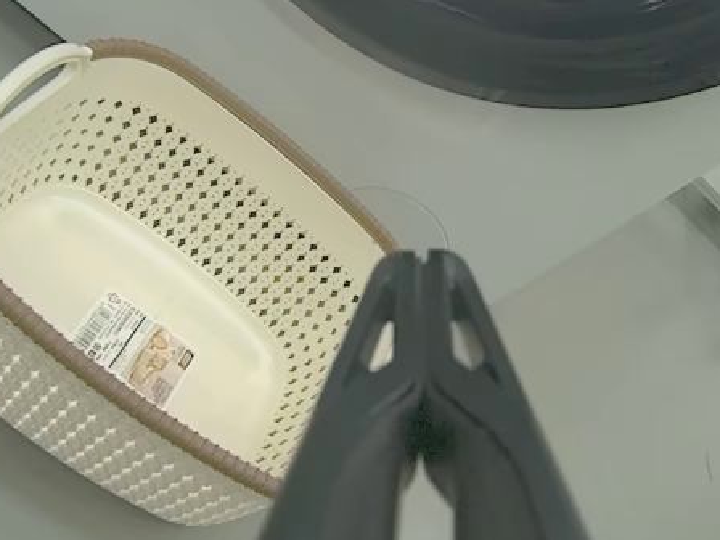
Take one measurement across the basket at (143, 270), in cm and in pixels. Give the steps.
Real size: about 23.6 cm
Endpoints: (32, 439), (250, 111)
Size in pixels = sqrt((250 - 32)^2 + (439 - 111)^2) = 394 px
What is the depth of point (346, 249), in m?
0.56
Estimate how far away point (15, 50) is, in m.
0.60
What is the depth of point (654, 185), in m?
0.54
